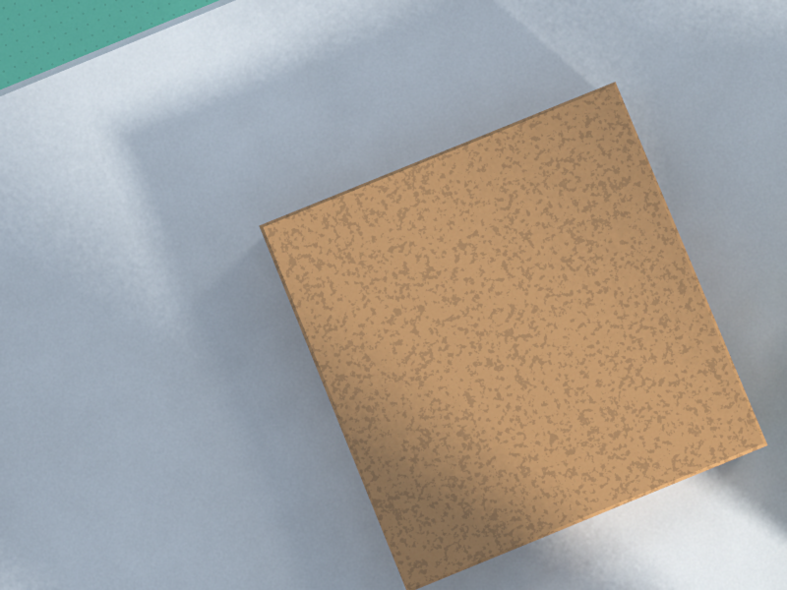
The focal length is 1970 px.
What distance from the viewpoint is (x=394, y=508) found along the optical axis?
45.0cm

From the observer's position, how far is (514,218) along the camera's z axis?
1.491 ft

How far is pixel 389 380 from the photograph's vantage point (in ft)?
1.483

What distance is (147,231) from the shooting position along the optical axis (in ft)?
1.562

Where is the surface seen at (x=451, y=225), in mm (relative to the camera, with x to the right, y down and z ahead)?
(13, -16, 454)

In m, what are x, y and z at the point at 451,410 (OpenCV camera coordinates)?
(0.013, 0.026, 0.451)

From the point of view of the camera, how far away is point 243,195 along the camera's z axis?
477mm

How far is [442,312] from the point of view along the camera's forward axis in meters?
0.453

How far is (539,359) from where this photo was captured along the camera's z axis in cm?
45.2

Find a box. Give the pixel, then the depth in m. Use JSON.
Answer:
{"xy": [512, 336], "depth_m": 0.453}

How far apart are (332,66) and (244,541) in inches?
4.59

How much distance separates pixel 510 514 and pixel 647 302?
5.8 cm

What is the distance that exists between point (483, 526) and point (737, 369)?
7.5cm

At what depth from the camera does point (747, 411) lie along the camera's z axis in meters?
0.451

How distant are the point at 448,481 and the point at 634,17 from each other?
0.403 feet
